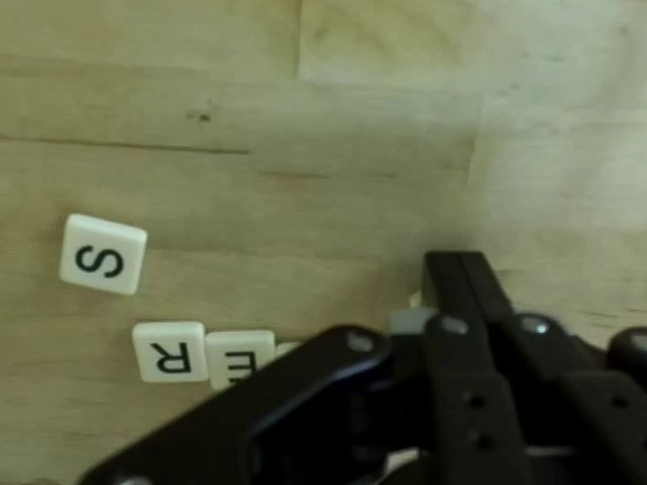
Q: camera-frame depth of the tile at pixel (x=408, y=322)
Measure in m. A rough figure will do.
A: About 0.14m from the camera.
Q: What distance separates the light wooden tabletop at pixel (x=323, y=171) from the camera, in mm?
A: 159mm from the camera.
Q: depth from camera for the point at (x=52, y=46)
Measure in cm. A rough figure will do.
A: Somewhere near 14cm.
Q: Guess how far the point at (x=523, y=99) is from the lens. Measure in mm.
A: The camera is 149mm from the point at (x=523, y=99).
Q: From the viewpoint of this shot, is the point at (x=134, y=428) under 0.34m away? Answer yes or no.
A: Yes.
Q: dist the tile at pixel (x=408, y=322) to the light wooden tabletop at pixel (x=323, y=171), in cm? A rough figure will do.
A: Close to 4cm.
